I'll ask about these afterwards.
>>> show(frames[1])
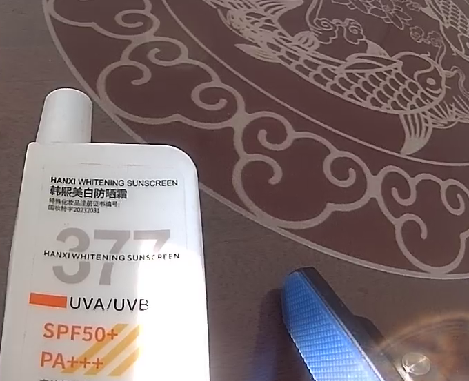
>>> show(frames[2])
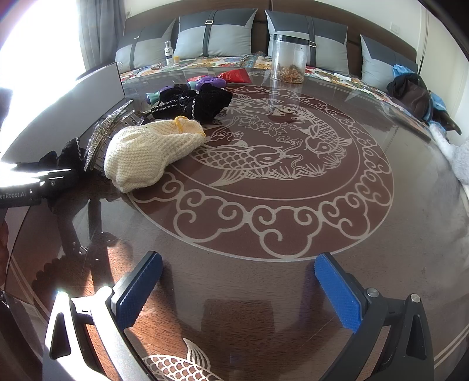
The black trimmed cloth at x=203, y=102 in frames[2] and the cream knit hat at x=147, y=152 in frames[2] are 102 millimeters apart.
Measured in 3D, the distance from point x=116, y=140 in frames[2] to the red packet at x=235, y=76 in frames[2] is 281 millimeters.
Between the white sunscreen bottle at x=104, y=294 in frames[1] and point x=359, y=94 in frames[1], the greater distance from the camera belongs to point x=359, y=94 in frames[1].
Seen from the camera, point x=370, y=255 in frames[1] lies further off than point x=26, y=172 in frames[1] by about 39 millimeters.
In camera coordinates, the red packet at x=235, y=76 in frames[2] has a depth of 298 millimeters.
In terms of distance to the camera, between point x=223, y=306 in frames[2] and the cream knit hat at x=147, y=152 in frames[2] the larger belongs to the cream knit hat at x=147, y=152 in frames[2].
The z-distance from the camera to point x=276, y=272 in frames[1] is 129 millimeters.
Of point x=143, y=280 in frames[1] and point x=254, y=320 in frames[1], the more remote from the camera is point x=254, y=320 in frames[1].
